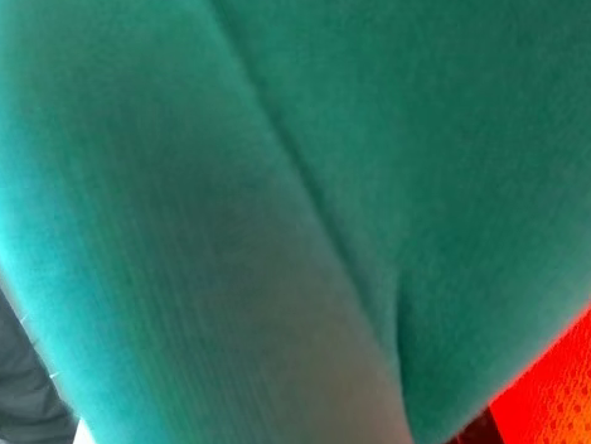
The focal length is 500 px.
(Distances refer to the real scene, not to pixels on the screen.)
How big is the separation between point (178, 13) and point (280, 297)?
3.1 cm

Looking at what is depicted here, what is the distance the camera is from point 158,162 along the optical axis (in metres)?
0.051

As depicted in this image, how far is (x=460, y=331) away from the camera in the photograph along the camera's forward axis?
61 mm

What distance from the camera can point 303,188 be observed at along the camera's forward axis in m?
0.055

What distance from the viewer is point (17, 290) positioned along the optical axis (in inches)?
2.13

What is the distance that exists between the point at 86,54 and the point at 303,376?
40 mm

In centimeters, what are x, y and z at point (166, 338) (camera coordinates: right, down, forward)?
(-1.3, 1.2, 5.0)

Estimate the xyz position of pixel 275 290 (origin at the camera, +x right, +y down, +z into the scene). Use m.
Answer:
(-0.002, 0.007, 0.052)

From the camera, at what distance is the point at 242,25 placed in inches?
2.15

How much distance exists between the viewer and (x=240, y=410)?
0.050 m

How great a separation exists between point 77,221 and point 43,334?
0.046ft

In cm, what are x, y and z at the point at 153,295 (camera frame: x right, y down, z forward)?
(-1.5, 0.8, 5.1)

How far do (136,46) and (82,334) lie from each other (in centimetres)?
3.1

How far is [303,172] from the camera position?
5.6cm

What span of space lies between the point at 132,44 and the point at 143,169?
0.50 inches

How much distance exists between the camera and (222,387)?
1.98 inches

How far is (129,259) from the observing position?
50mm

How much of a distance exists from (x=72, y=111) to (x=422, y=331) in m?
0.047
